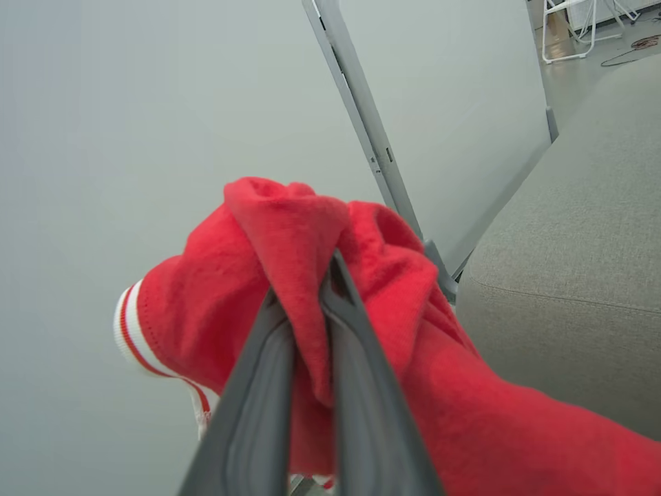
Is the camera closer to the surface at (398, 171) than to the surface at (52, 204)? nope
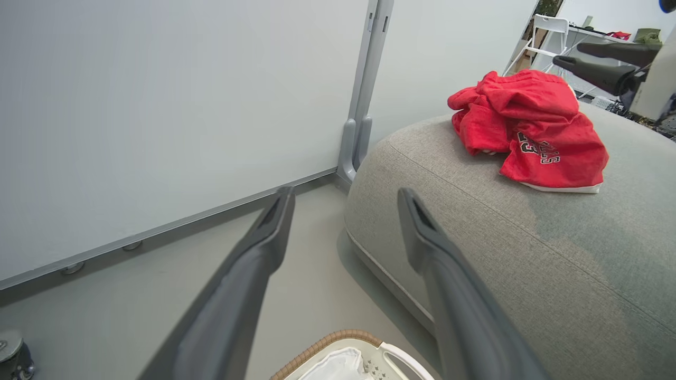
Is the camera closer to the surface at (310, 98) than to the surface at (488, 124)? nope
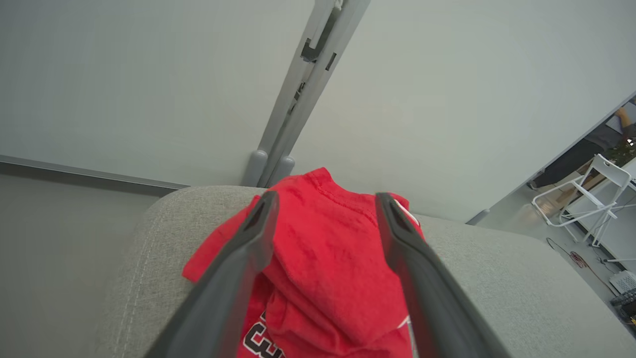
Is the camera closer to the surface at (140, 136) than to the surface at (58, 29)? nope
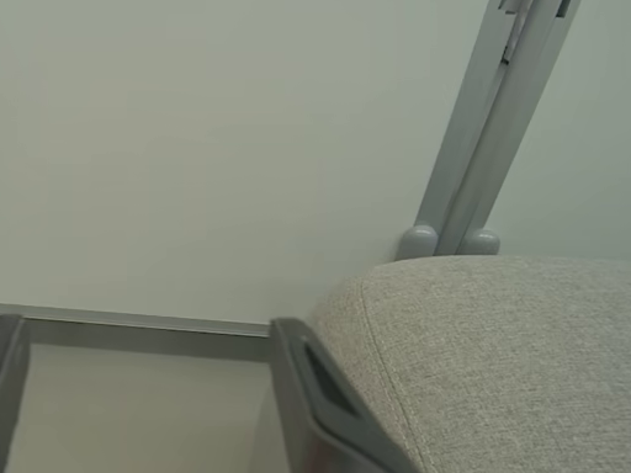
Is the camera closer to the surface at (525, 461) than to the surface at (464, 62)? yep
